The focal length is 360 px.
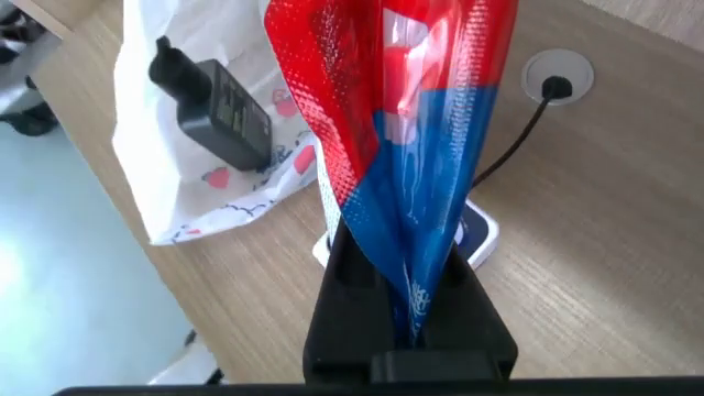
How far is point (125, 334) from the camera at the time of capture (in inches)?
46.66

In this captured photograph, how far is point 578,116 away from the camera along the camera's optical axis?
12.00 inches

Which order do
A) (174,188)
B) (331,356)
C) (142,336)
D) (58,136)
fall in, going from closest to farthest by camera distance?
(331,356), (174,188), (142,336), (58,136)

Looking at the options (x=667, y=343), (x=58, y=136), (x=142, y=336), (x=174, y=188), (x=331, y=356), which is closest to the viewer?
(x=331, y=356)

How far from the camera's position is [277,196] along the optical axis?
30.5 cm

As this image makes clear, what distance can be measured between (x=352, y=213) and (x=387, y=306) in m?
0.020

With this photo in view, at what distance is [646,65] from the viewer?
303mm

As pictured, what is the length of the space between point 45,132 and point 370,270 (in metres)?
1.965

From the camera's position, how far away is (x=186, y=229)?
0.296 meters

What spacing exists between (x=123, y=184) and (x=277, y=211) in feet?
0.664

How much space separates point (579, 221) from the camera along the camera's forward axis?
280 millimetres

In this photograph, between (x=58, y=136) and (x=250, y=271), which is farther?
(x=58, y=136)

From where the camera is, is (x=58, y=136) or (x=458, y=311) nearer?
(x=458, y=311)

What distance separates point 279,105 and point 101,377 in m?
1.252

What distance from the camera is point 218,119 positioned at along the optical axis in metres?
0.292

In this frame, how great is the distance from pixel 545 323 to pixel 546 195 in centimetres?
10.0

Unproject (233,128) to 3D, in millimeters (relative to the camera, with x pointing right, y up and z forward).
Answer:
(-99, 59, 308)

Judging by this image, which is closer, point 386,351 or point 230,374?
point 386,351

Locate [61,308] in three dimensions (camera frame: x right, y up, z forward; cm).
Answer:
(-102.2, -39.7, 127.1)

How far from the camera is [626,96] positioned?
30.0cm

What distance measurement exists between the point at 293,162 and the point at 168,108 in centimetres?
12.2

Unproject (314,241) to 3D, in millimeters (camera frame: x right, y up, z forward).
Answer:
(-33, -41, 331)

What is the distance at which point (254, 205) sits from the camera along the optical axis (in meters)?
0.307
